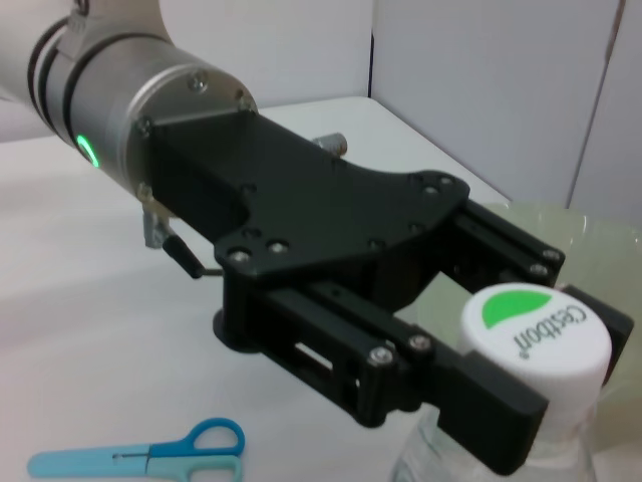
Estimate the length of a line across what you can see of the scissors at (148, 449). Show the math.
Real size: about 10.6 cm
Opposite edges: (63, 449), (243, 449)
Size in pixels = 243 - 63 = 180 px
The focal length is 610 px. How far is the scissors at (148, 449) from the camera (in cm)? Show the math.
Depth = focal length * real size / size in pixels = 610 * 10.6 / 180 = 35.9 cm
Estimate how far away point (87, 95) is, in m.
0.215
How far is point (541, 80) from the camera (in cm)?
54.9
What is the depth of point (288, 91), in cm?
82.7
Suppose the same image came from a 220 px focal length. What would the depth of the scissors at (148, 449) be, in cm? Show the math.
Depth = focal length * real size / size in pixels = 220 * 10.6 / 180 = 13.0 cm
